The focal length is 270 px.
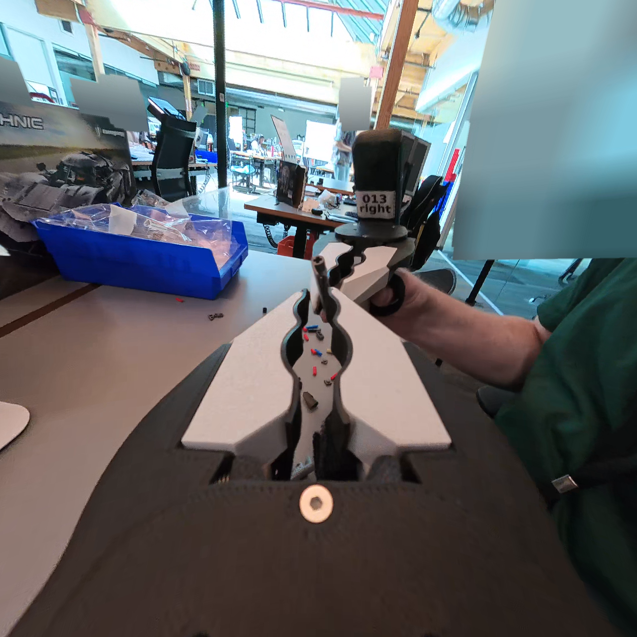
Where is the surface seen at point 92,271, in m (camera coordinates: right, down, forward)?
(-0.393, -0.082, 0.465)

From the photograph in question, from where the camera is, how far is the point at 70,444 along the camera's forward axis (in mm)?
244

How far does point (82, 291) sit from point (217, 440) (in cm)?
54.8

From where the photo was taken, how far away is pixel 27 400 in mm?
274

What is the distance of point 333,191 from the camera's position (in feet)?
8.786

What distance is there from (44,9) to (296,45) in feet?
14.817

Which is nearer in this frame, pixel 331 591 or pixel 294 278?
pixel 331 591

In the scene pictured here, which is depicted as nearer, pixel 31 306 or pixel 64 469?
pixel 64 469

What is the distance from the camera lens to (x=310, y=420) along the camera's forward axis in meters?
0.308

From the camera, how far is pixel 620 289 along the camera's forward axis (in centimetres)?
23.6

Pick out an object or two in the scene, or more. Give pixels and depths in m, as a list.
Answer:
- blue bin (138, 255): 0.443 m
- beam (320, 286): 0.141 m

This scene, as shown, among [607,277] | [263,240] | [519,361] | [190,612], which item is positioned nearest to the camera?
[190,612]

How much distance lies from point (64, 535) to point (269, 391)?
9.57 inches

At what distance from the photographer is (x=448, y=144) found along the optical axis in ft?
14.359

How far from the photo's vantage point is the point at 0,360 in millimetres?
310

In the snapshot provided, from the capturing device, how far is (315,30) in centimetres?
490.9

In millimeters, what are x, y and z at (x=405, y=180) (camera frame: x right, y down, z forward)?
(537, -850, 1648)

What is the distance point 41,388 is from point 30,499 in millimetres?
129
